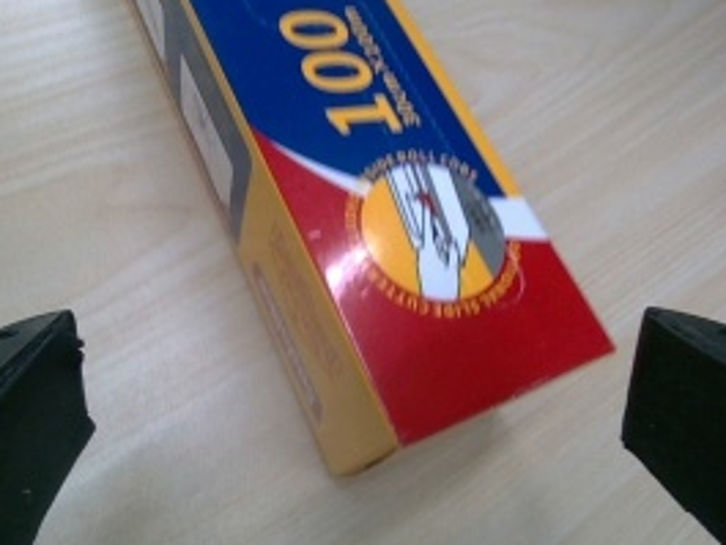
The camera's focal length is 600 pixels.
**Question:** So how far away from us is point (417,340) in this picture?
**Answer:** Approx. 4.9 inches.

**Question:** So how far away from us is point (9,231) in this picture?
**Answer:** Approx. 5.8 inches.

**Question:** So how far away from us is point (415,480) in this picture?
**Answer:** Approx. 6.0 inches.

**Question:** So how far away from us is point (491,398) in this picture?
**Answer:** Approx. 4.9 inches.

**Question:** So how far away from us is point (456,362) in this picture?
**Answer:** Approx. 4.9 inches.

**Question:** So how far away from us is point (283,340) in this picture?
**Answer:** Approx. 5.9 inches.

